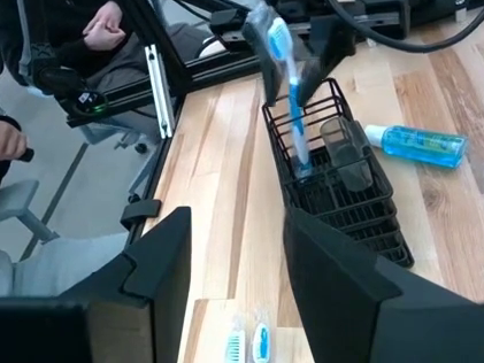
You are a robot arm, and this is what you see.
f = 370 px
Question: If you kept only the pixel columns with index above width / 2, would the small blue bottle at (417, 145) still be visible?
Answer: yes

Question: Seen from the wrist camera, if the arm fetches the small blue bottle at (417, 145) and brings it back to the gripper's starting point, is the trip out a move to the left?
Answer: no

